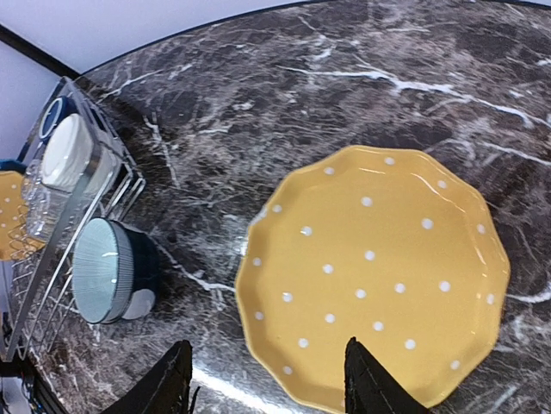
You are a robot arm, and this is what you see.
gap fingertips the yellow plate seen at (374, 247):
133mm.
